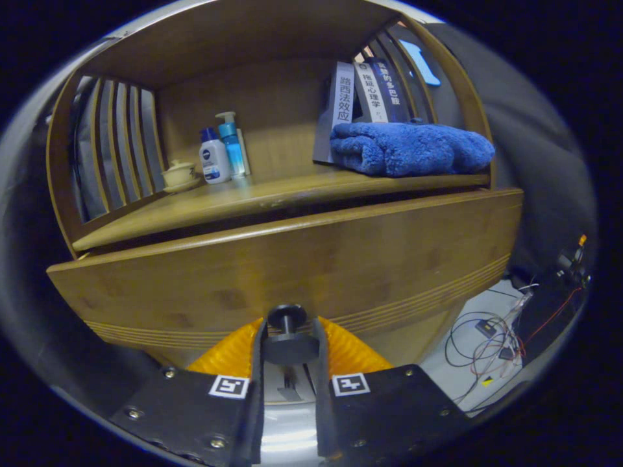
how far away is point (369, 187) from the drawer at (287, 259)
9.7 centimetres
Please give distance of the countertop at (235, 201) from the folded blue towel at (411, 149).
15.4 centimetres
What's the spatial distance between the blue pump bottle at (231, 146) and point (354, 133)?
29.2 centimetres
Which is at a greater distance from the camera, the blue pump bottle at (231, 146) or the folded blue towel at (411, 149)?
The blue pump bottle
